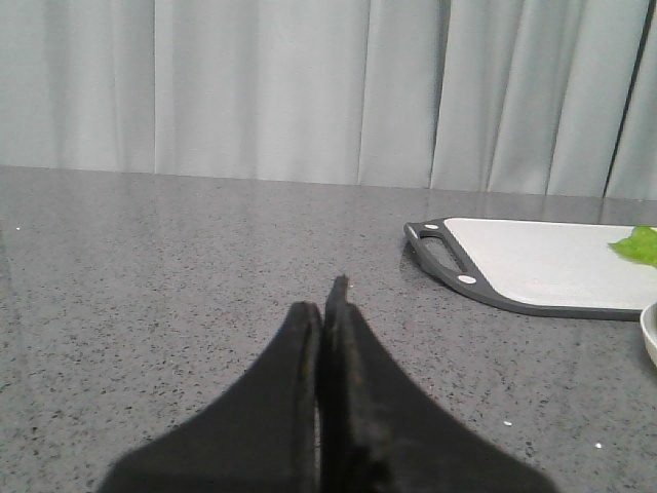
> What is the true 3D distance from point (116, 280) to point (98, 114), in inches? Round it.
They're about 17 in apart.
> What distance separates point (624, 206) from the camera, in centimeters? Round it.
Roughly 76 cm.
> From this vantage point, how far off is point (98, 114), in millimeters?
That's 758 mm.
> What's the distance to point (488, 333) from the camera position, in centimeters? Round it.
Close to 36 cm.
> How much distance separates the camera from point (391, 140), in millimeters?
Looks like 784 mm.
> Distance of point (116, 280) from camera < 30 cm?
nope
